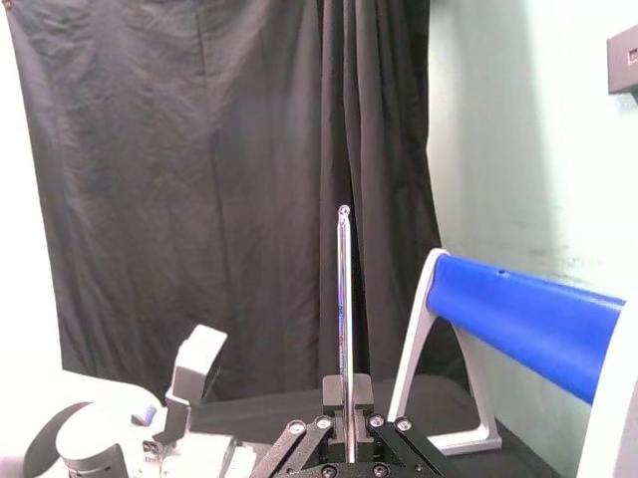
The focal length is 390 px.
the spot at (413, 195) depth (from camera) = 101.0 centimetres
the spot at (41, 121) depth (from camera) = 138.2 centimetres
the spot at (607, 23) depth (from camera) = 64.8 centimetres
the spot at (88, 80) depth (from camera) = 133.4 centimetres
